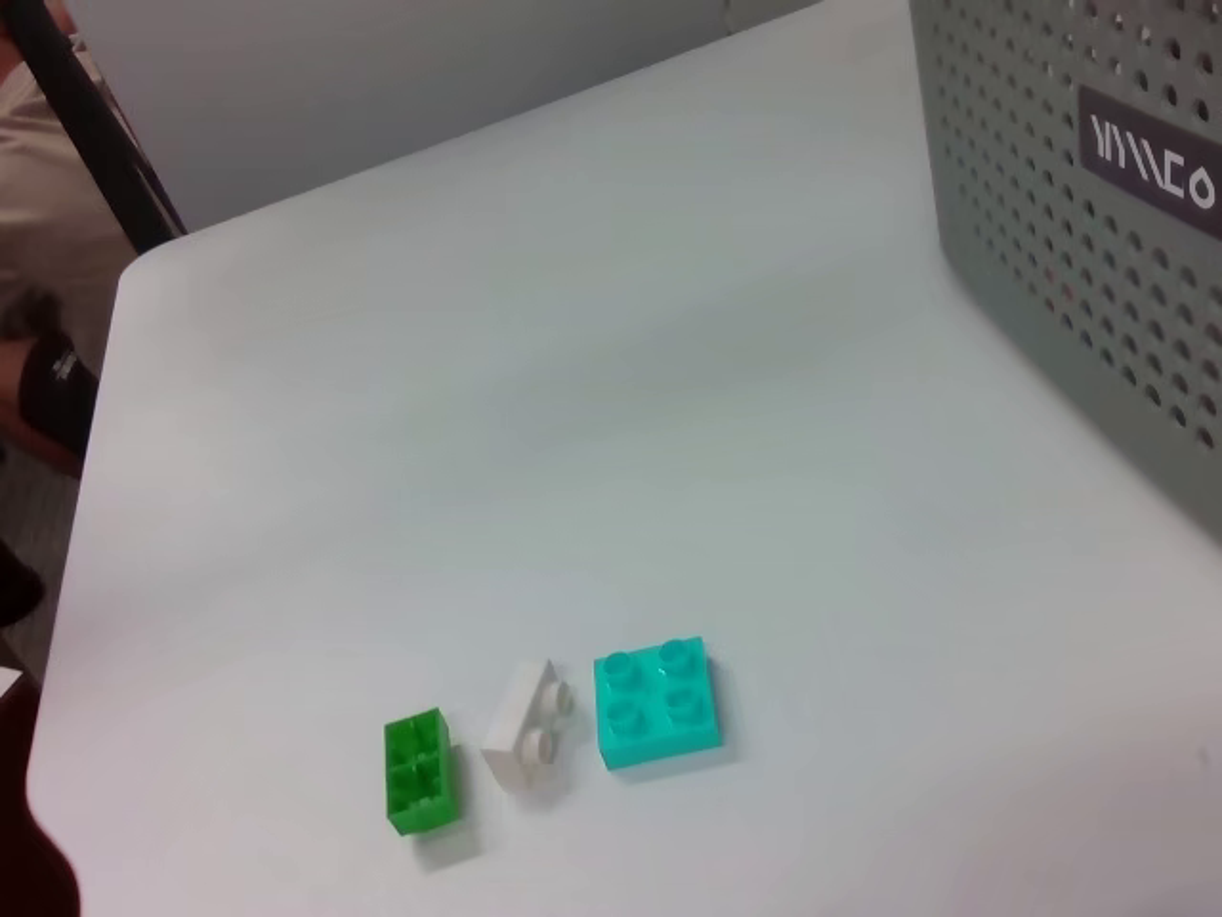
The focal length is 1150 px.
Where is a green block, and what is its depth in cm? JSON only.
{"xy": [422, 770], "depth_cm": 31.2}
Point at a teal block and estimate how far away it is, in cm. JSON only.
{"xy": [659, 702], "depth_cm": 31.1}
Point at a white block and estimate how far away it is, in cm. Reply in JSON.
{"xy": [527, 726], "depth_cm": 31.1}
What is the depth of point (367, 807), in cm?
32.3
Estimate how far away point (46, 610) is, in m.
1.80
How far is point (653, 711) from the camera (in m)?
0.31
